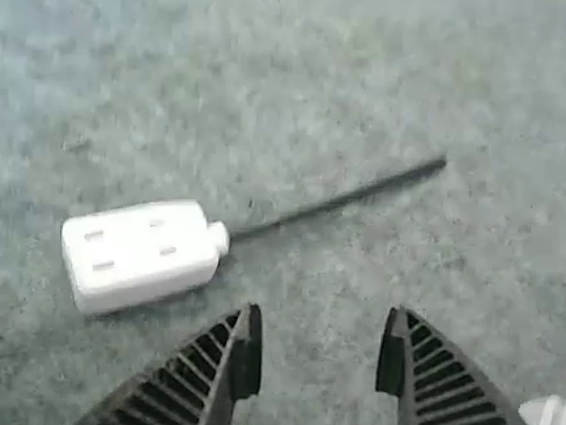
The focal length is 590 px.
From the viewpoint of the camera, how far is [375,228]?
0.265 m

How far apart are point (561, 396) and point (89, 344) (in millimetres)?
190

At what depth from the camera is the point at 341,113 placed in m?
0.300

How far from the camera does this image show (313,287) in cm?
23.9

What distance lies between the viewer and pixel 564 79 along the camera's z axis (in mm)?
372

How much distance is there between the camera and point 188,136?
0.264m

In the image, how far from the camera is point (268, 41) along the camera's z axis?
31.4 centimetres

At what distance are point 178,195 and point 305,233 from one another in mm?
55

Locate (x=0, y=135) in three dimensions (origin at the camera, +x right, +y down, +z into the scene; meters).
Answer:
(-0.110, -0.030, 0.239)

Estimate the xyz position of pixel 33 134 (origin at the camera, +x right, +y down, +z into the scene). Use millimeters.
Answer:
(-100, -31, 243)

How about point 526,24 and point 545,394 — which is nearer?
point 545,394

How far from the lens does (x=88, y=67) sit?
0.270 metres

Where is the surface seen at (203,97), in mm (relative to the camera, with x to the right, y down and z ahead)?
(-37, -54, 279)

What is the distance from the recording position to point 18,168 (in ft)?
0.765

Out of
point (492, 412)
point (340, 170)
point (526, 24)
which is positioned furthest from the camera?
point (526, 24)

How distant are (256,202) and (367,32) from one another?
146 millimetres

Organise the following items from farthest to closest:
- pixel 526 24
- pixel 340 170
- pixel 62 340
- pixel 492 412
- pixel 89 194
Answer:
pixel 526 24 > pixel 340 170 > pixel 89 194 > pixel 62 340 > pixel 492 412

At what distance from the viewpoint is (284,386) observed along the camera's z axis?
8.41 inches

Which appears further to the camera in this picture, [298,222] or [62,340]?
[298,222]

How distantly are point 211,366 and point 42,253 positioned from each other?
130mm

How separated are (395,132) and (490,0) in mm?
163

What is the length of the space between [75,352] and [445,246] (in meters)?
0.163

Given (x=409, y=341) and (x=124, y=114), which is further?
(x=124, y=114)
